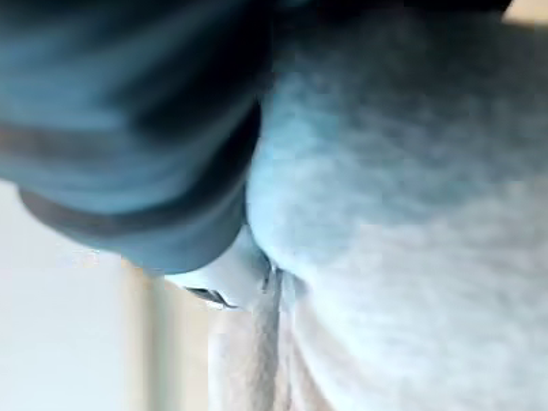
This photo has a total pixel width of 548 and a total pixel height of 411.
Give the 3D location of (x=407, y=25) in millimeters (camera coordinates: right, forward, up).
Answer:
(23, 80, 30)

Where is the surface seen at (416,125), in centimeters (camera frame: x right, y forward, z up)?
(2.5, 8.1, 1.4)

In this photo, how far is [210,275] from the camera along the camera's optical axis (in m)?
0.103

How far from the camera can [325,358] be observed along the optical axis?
10.1 cm

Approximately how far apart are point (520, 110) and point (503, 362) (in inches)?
1.97

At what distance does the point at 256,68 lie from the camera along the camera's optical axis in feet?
0.232

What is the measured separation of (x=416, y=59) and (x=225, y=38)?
0.116 ft

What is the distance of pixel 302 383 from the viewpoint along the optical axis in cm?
11.0

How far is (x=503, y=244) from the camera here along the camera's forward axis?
0.290 feet

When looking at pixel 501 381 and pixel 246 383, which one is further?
pixel 246 383

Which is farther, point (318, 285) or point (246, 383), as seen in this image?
point (246, 383)

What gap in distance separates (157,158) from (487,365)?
79 mm

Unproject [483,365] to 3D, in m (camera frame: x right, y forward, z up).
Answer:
(0.044, 0.089, -0.034)

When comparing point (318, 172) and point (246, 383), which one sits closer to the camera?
point (318, 172)

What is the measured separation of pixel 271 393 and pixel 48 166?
9.1 cm

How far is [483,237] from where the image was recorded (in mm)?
89

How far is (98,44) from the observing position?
0.050 meters

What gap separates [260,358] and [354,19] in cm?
8.8

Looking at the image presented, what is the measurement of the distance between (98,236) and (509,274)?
0.264 ft

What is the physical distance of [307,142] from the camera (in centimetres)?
8.3

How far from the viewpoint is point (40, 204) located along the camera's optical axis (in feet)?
0.248
